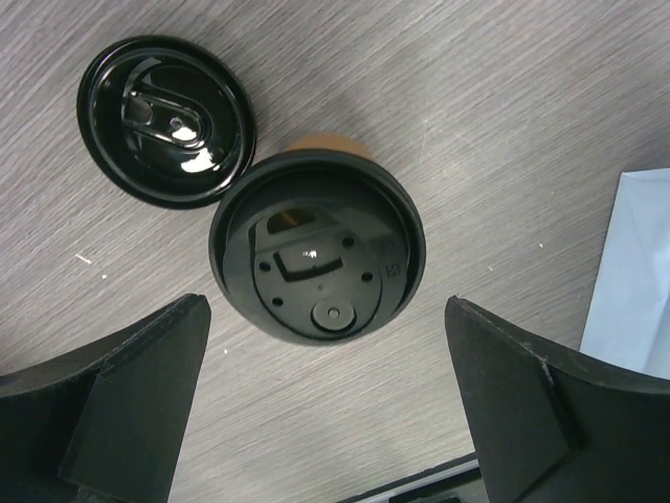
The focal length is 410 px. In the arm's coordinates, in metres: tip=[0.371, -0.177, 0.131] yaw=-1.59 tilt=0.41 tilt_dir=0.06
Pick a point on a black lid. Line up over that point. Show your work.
Black lid: pixel (165, 115)
Going straight down, the gripper lands at: (328, 284)
Offset right in the image ≈ -0.092 m
Offset up in the image ≈ 0.048 m
Image right, in the arm's axes = (cos(yaw), sin(yaw)) = (cos(-1.59), sin(-1.59)) = (-0.019, -1.000)
Image up, in the arm's axes = (-sin(yaw), cos(yaw)) = (1.000, -0.019)
Move = offset right × image right + offset up × image up = -0.092 × (-0.019, -1.000) + 0.048 × (1.000, -0.019) = (0.050, 0.091) m
New position = tip + move = (0.371, -0.177) + (0.050, 0.091) = (0.421, -0.086) m
Distance to move = √(0.050² + 0.091²) = 0.104 m
Lined up already (within 0.02 m)? 0.104 ≥ 0.02, so no
